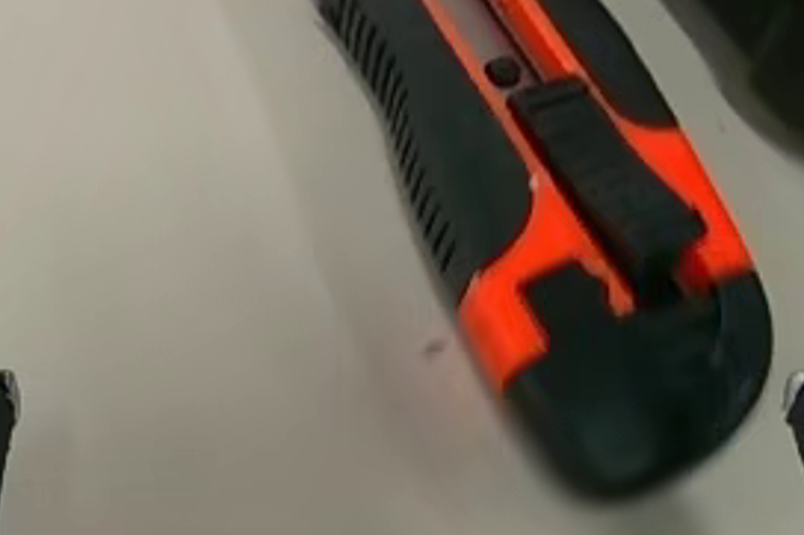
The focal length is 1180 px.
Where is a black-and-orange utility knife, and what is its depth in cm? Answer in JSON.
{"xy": [580, 234], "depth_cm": 14.6}
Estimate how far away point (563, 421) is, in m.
0.137
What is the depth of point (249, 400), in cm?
14.4
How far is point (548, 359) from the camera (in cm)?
14.0
